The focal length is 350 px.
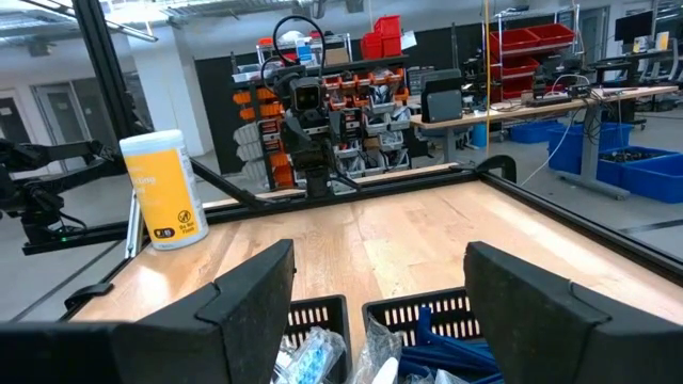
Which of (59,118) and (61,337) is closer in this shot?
(61,337)

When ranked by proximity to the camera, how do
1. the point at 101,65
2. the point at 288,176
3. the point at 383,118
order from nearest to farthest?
1. the point at 101,65
2. the point at 383,118
3. the point at 288,176

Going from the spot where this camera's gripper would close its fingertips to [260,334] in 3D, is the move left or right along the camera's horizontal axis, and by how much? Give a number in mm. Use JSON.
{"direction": "left", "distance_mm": 29}

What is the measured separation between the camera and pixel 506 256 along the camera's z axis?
9.0cm

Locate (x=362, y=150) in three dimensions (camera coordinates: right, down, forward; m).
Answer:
(0.126, -0.288, 2.326)

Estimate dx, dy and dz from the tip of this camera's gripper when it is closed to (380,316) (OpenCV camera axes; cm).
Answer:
(2.3, 9.2, 20.0)

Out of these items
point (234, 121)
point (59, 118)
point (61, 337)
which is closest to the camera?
point (61, 337)

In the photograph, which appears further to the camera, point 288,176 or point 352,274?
point 288,176

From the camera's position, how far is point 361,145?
7.596 feet

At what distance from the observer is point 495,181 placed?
2.314 feet

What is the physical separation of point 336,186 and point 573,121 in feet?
9.95

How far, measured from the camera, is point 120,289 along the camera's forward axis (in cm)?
51.1

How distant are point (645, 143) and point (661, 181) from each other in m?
1.19

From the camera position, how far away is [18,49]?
4467mm

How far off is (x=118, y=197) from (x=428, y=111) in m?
3.32

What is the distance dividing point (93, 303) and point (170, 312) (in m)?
0.55

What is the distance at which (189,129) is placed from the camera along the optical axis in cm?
505.4

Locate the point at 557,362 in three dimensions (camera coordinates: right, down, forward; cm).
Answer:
(4.1, 3.2, 6.5)

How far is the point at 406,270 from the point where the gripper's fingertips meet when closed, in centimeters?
36.4

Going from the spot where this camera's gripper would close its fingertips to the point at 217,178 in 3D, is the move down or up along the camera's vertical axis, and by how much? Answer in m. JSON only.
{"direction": "up", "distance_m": 0.050}

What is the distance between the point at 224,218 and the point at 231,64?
3915 mm

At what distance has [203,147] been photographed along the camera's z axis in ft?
16.91

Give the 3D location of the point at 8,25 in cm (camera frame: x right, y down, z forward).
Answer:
(-426.6, -214.3, 435.7)

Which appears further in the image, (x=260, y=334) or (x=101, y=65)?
(x=101, y=65)

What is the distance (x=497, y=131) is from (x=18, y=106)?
644.0cm

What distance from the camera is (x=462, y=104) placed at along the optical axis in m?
2.40

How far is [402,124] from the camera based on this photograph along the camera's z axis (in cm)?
218.9
